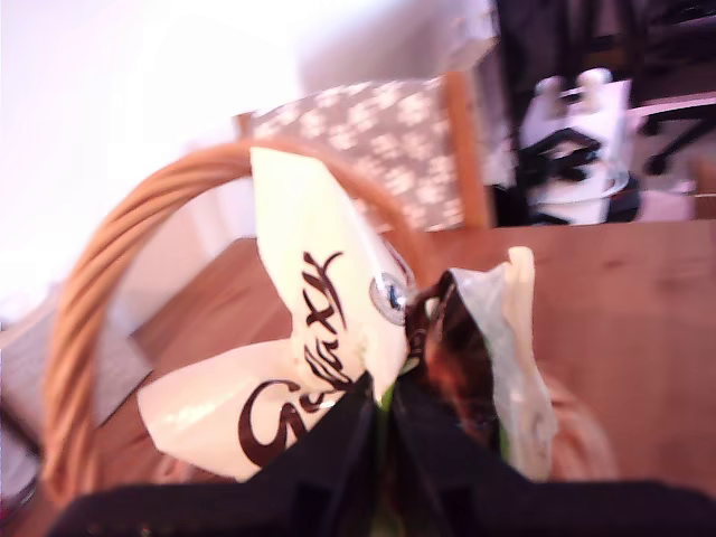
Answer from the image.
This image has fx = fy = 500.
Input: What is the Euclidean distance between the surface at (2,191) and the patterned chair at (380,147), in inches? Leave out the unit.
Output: 15.8
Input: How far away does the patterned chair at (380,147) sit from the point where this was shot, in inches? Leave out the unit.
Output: 23.9
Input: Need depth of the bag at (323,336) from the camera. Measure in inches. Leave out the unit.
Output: 5.5
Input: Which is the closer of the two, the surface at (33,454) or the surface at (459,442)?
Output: surface at (459,442)
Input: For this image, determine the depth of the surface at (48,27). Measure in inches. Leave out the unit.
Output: 21.2
